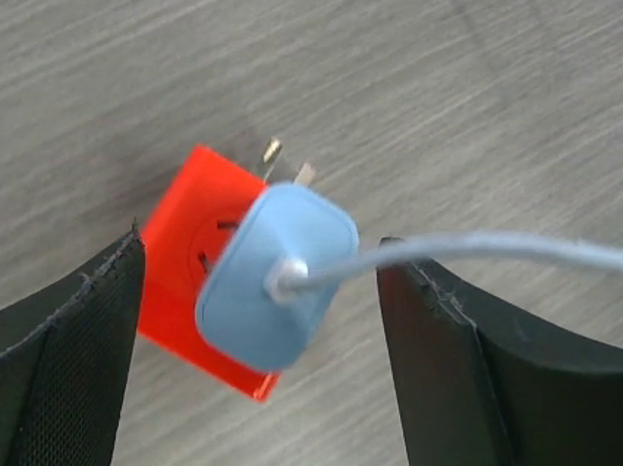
For someone looking through this camera's viewfinder, is the orange cube socket at (213, 191) on their right or left?
Answer: left
Suppose you stand behind the camera facing the same way. Which shoulder, left or right, is the orange cube socket at (213, 191) farther from?
Answer: right
